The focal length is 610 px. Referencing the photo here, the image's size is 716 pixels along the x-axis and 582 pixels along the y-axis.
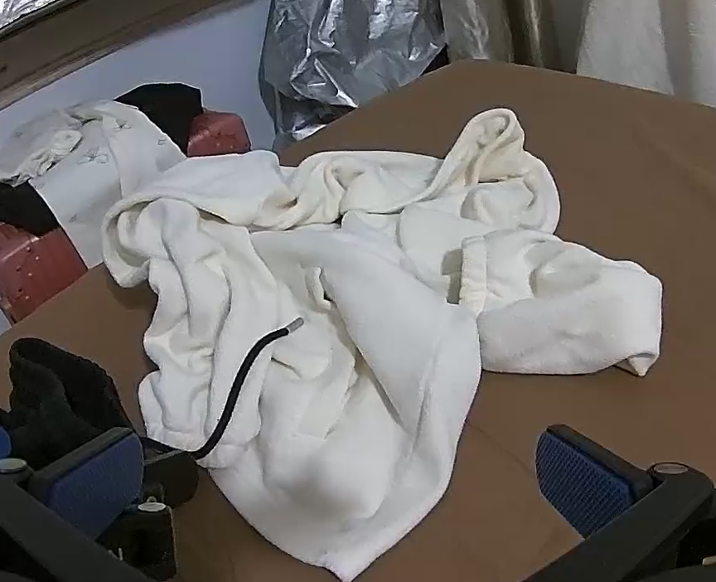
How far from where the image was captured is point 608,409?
35.9 cm

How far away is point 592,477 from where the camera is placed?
10.6 cm

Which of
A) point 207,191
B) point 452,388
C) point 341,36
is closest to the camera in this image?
point 452,388

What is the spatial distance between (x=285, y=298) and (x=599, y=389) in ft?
0.718

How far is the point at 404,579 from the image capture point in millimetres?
304

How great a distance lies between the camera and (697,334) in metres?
0.384

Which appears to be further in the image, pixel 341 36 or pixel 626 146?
pixel 341 36

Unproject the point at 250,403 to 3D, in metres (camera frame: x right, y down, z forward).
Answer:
(-0.066, 0.070, 0.376)

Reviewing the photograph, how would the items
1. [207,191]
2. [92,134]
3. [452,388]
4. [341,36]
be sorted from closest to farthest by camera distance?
[452,388]
[207,191]
[92,134]
[341,36]

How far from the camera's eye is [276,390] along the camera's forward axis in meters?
0.383

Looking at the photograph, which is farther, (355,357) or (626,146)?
(626,146)

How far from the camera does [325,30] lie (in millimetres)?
1022

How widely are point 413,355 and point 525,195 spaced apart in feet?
0.715

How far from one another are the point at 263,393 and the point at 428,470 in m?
0.114

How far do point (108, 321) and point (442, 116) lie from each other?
0.497 metres

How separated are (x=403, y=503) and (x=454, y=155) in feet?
1.042

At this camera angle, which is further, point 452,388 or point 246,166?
point 246,166

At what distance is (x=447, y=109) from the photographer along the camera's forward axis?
2.647 feet

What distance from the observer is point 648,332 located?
360 millimetres

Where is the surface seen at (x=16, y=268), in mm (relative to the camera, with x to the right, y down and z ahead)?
(-384, -27, 624)

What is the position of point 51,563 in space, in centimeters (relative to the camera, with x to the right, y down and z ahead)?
(-3.6, 3.2, 6.2)

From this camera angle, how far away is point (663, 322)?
0.400 meters

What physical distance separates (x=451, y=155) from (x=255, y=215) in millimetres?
188
